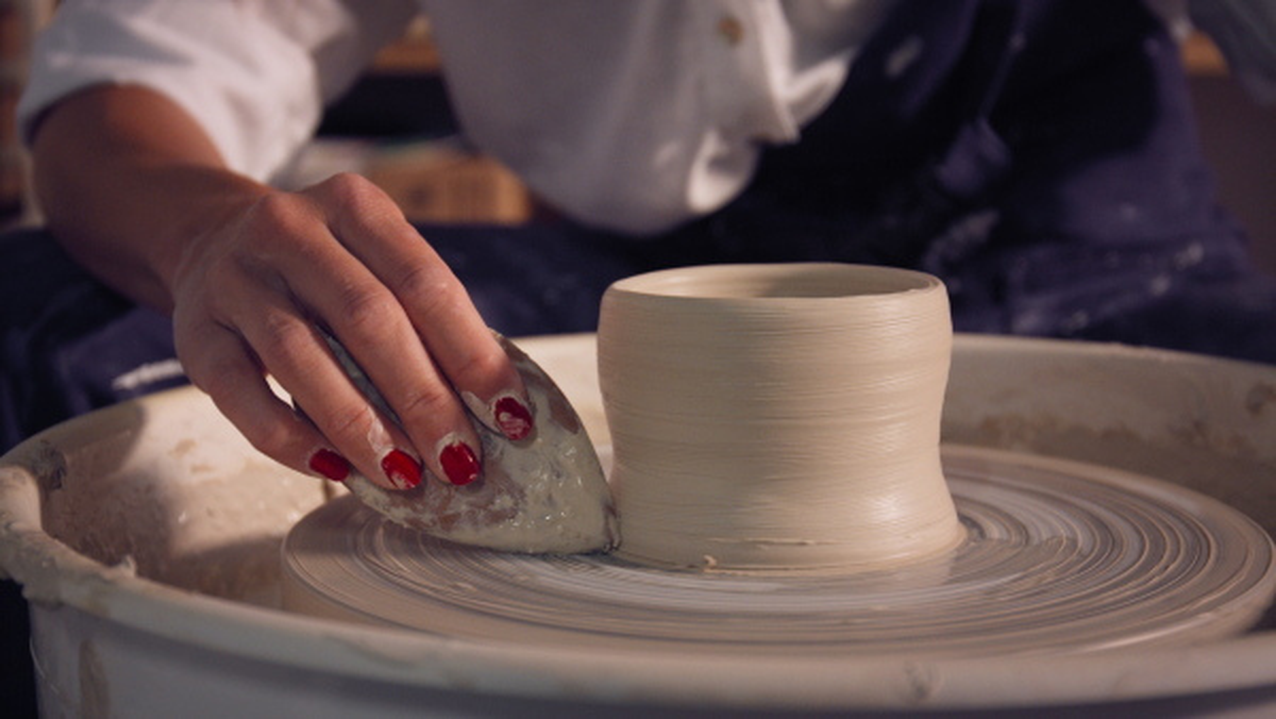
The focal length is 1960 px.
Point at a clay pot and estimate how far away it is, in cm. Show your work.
Position in the image: (777, 417)
Edges: (602, 392), (938, 435)
Apparent size = √((938 - 602)² + (435 - 392)²) = 339 px
True size ≈ 10.5 cm
Distance = focal length × true size / apparent size = 1960 × 10.5 / 339 = 60.7 cm
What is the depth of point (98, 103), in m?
0.88
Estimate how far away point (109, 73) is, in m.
0.89
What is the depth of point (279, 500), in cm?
75.1
